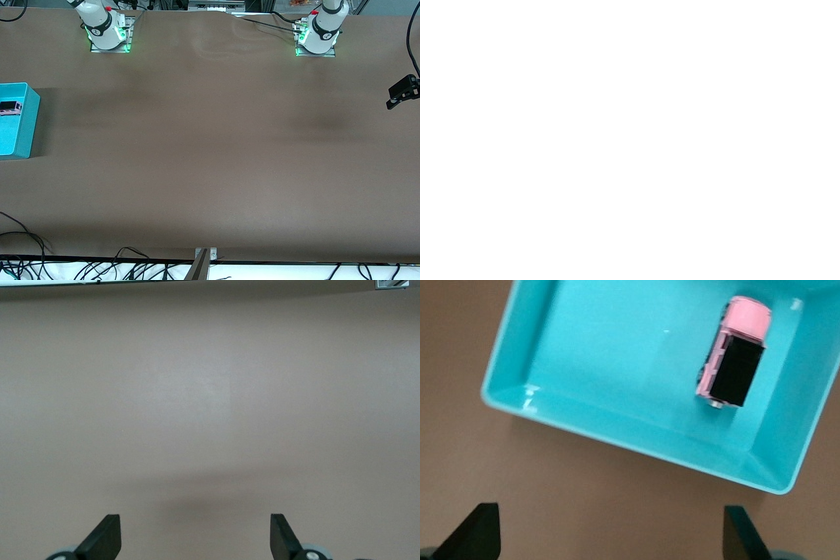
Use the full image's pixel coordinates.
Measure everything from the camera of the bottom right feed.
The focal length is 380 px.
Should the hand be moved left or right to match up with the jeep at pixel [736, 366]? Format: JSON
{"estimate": "right"}
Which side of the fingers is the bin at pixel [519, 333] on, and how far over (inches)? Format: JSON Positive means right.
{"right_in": -4.4}
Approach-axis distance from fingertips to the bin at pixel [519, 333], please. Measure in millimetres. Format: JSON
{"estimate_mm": 243}
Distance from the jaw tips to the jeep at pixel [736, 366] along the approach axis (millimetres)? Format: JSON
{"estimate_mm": 264}
